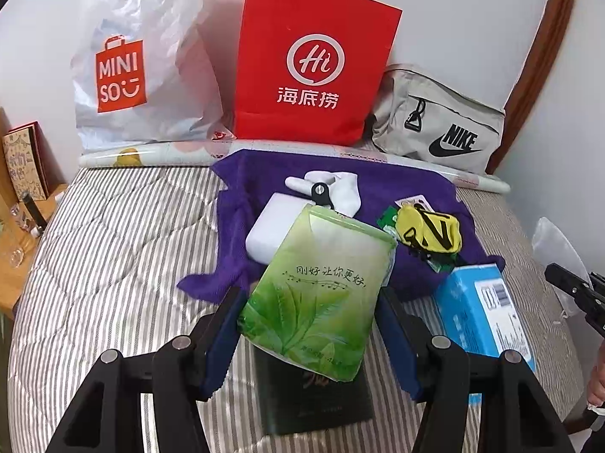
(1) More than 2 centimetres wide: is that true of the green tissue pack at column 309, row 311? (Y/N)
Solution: Y.
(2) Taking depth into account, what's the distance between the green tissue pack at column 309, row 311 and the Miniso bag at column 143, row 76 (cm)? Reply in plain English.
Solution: I'd say 33.6 centimetres.
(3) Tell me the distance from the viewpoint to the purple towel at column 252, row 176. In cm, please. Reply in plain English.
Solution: Depth: 32.7 centimetres.
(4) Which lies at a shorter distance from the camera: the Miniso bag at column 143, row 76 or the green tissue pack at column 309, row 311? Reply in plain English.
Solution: the green tissue pack
